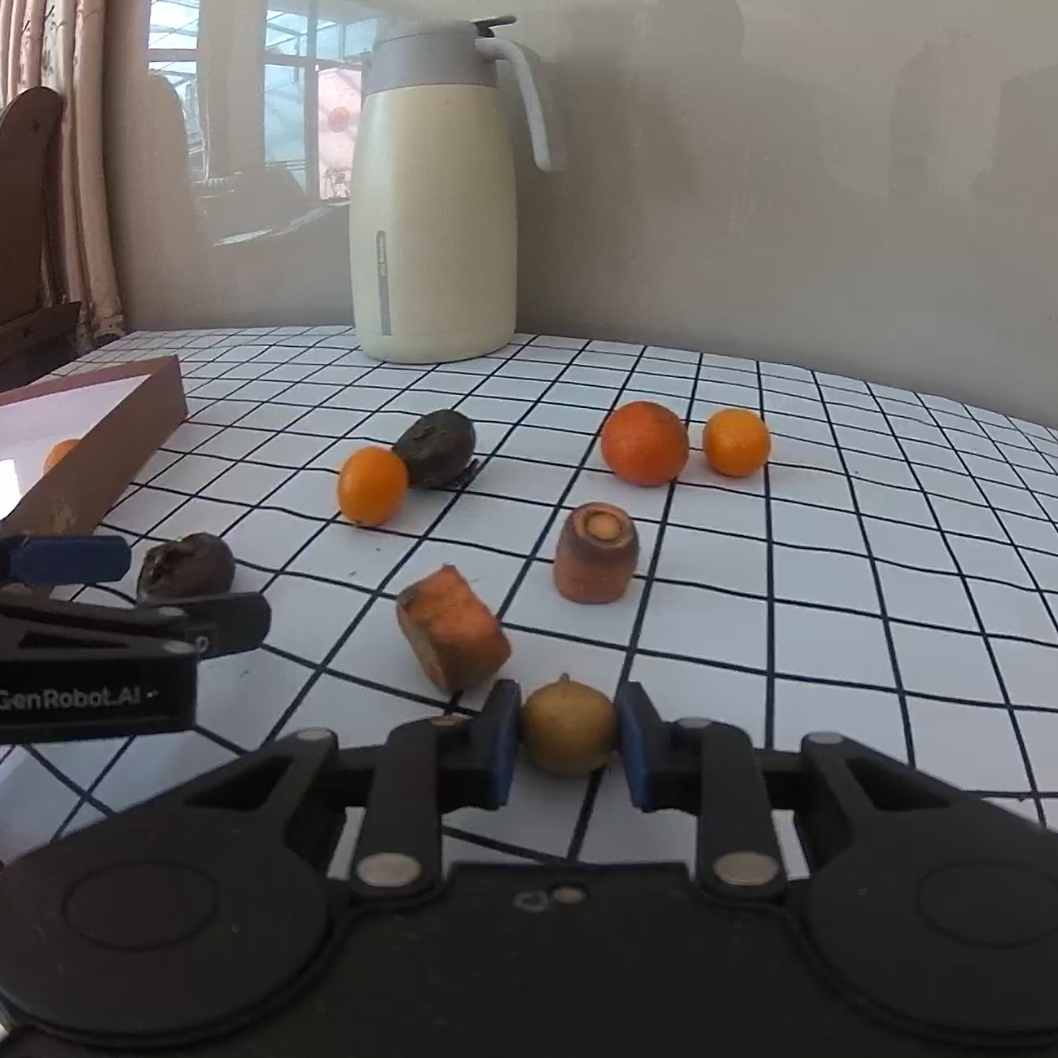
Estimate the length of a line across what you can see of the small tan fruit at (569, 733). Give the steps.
Actual size ≈ 2.5 cm
Endpoints: (569, 675), (569, 778)
Size in the image = 778 - 675 = 103 px
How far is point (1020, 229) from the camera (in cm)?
35.5
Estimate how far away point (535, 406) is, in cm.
37.2
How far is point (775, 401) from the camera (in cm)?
39.7
